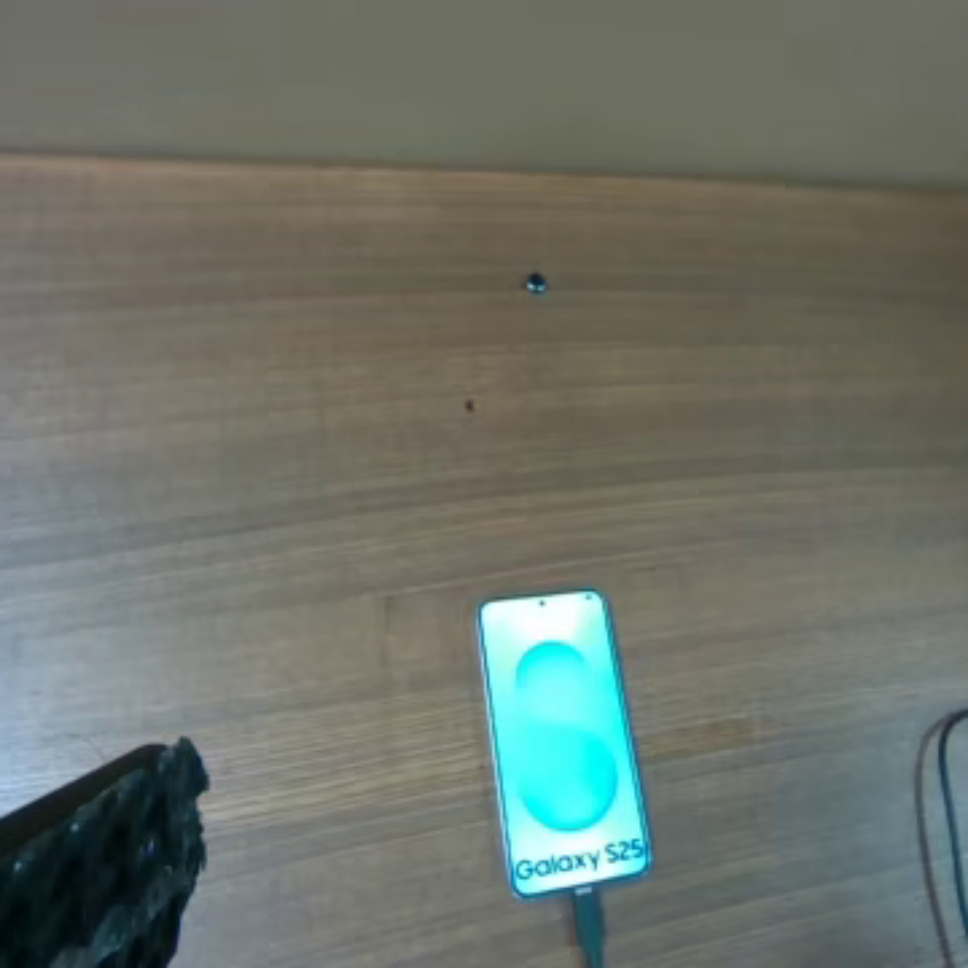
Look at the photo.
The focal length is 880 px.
The camera is separated from the phone by 0.432 m.
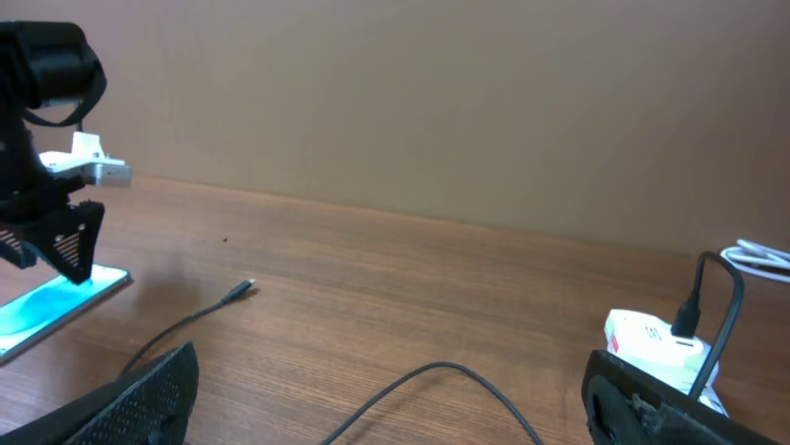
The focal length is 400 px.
The camera is separated from the phone by 0.387 m.
